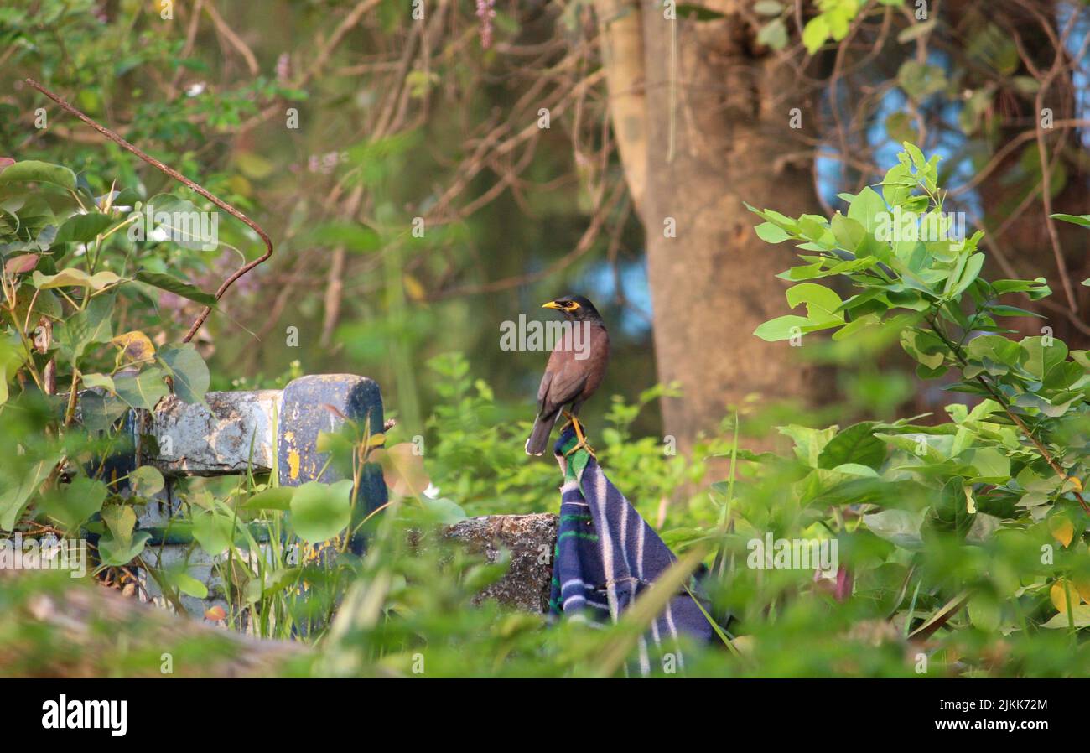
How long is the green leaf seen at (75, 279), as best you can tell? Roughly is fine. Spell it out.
Eleven centimetres.
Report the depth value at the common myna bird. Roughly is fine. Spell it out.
Two hundred thirty-six centimetres.
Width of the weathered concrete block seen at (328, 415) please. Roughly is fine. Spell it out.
Fifteen centimetres.
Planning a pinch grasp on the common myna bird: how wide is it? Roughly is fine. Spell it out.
Eight centimetres.
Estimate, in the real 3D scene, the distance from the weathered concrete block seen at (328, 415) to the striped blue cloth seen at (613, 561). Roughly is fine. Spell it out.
Forty-two centimetres.
